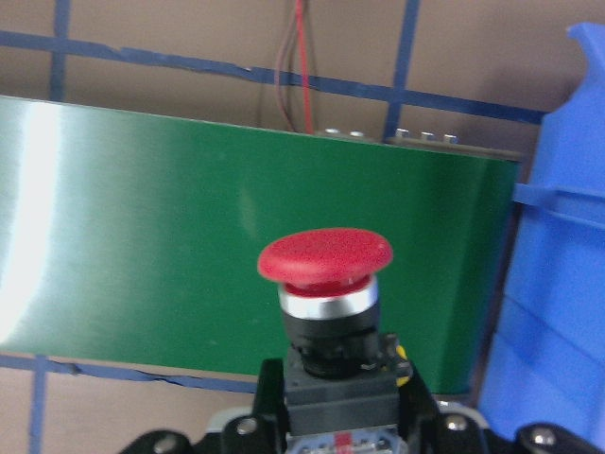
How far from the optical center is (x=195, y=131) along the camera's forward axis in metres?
0.243

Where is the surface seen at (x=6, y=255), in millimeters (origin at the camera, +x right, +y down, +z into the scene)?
(-171, 16, 251)

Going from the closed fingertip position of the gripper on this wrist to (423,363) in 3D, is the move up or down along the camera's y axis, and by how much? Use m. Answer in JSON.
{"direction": "down", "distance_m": 0.028}

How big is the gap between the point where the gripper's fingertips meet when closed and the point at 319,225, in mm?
114

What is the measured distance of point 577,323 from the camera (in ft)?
0.830

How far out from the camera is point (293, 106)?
0.313m

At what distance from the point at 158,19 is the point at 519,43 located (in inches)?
9.97

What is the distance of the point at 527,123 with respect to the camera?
1.060 feet

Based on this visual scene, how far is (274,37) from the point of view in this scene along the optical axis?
0.998 feet

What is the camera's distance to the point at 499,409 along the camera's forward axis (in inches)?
12.81

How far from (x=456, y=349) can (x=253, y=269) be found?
0.449 feet

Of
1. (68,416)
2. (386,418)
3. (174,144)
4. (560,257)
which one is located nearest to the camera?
(386,418)

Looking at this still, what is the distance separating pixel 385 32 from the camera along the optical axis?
0.307 m

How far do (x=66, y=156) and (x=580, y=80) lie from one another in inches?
13.69

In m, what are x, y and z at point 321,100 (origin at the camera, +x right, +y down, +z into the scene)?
(0.012, -0.090, 0.313)

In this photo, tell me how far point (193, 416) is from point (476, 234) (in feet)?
0.852

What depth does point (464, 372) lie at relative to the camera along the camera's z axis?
11.08 inches

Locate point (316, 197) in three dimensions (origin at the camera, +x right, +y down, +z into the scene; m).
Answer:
(0.007, -0.017, 0.254)

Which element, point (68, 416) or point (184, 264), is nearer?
point (184, 264)

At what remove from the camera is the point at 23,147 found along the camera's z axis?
0.788ft

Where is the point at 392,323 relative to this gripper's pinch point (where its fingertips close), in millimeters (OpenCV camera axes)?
(43, 2, 111)

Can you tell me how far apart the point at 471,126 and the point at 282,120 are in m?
0.138

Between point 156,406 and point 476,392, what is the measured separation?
0.259 meters

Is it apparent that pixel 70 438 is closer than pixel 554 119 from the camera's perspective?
No

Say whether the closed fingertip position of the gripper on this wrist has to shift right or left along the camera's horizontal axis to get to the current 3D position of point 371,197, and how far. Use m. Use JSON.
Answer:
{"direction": "right", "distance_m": 0.027}

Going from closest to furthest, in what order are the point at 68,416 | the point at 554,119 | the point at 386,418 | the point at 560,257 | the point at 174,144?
the point at 386,418 < the point at 174,144 < the point at 560,257 < the point at 554,119 < the point at 68,416

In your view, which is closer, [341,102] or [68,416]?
[341,102]
